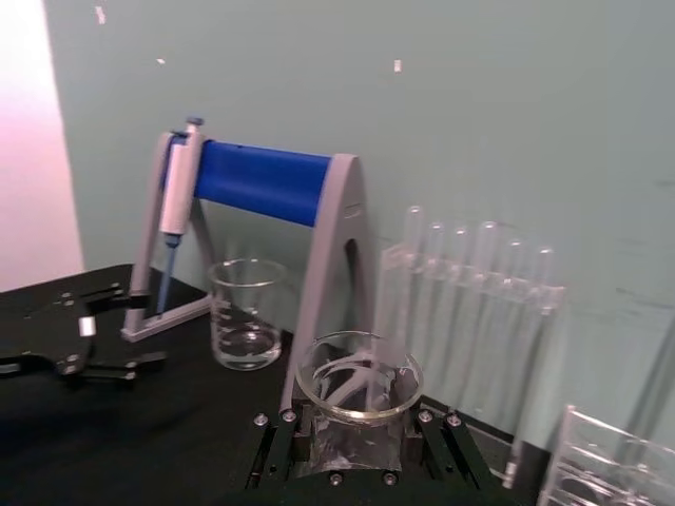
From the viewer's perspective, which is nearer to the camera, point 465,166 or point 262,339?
point 465,166

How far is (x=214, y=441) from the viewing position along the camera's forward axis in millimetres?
400

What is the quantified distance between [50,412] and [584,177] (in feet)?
1.811

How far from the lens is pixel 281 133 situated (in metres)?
0.538

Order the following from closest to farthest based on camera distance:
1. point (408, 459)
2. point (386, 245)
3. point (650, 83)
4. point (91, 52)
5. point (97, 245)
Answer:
point (408, 459)
point (650, 83)
point (386, 245)
point (91, 52)
point (97, 245)

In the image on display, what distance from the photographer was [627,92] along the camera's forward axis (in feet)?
1.028

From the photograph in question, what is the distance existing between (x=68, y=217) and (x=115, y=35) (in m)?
0.463

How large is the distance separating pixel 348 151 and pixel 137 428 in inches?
14.47

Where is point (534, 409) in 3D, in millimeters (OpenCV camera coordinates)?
(200, 157, 414)

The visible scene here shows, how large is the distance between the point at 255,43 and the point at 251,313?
34.3 centimetres

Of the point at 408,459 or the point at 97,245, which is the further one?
the point at 97,245

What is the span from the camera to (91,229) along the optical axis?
0.954 m

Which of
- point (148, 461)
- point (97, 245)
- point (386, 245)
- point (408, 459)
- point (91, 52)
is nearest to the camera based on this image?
point (408, 459)

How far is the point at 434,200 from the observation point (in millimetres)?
431

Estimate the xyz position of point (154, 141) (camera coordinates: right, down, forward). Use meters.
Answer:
(-0.313, -0.194, 0.717)

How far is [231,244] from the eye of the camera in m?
0.658

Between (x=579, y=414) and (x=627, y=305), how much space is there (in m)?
0.114

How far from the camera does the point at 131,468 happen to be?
361mm

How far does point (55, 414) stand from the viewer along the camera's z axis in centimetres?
41.6

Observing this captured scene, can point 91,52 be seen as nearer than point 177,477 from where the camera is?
No

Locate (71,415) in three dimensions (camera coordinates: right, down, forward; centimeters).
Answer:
(-26.7, 16.5, 41.6)

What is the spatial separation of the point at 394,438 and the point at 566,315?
30.4cm

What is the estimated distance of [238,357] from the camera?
19.92 inches
